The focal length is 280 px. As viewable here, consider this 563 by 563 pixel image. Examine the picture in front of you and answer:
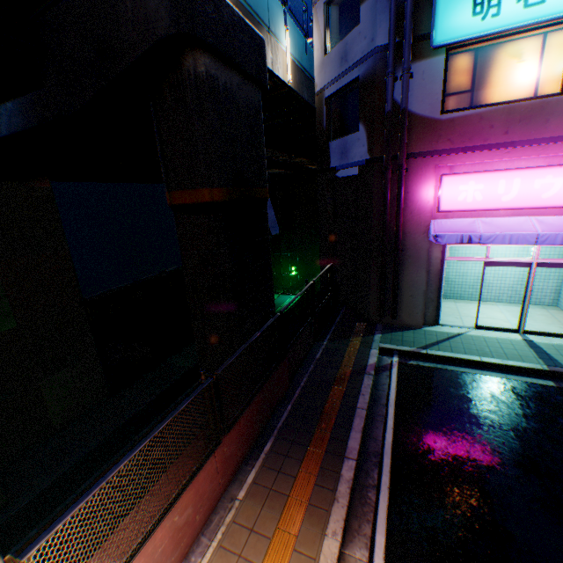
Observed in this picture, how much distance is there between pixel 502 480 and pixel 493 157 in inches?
309

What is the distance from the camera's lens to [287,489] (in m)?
4.80

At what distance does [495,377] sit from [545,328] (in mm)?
3800

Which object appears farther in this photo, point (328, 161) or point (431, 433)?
point (328, 161)

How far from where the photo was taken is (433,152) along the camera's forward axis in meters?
8.41

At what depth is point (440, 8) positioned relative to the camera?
7.39 m

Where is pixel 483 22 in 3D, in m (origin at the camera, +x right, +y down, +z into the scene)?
(5.13, -6.58, 7.15)

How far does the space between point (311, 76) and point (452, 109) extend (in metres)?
8.80

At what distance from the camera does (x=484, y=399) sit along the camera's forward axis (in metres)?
6.79

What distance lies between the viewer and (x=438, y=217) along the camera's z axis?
9.09 m

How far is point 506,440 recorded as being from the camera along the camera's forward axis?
18.7 feet

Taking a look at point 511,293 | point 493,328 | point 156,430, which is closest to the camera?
point 156,430

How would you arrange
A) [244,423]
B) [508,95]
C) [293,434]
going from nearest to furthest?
[244,423] → [293,434] → [508,95]

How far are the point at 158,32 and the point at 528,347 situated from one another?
12.2 meters

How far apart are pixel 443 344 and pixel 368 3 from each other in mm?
10466

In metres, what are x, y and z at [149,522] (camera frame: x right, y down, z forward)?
(-1.65, 3.00, 3.51)

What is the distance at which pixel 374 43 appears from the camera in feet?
27.1

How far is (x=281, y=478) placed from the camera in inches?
197

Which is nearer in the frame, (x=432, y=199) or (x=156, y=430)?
(x=156, y=430)

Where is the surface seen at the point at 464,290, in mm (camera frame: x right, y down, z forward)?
(7872, 398, 12141)

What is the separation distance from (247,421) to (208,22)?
8.25 meters

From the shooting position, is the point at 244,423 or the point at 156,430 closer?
the point at 156,430

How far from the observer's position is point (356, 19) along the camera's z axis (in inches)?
377
